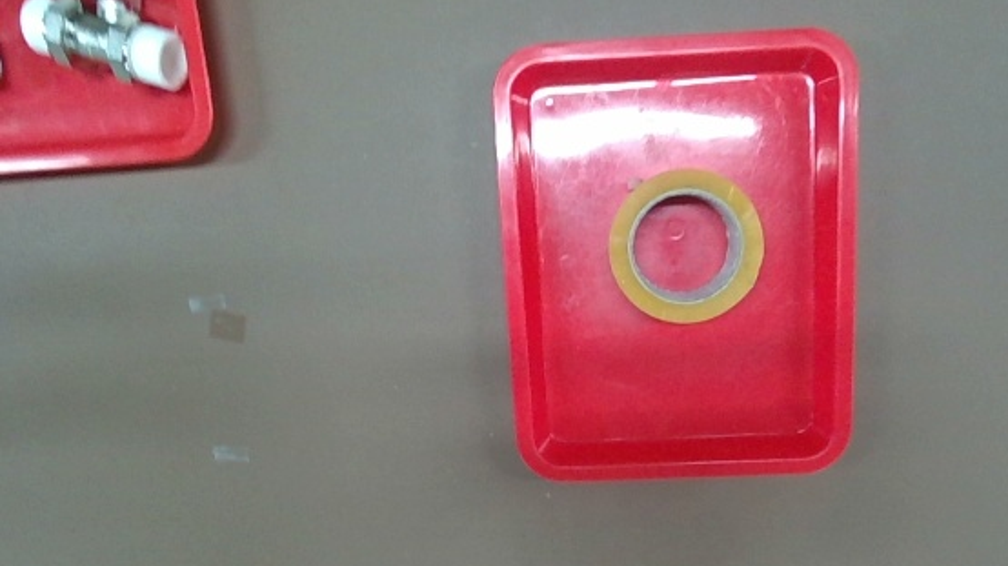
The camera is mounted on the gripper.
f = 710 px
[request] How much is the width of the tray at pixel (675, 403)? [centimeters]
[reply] 26.4 cm
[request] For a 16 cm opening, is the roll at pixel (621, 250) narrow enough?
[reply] yes
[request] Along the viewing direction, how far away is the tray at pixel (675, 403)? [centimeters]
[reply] 58.0 cm
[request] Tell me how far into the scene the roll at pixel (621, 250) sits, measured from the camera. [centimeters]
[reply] 53.4 cm
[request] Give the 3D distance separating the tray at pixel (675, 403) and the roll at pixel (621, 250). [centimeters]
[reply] 13.6 cm
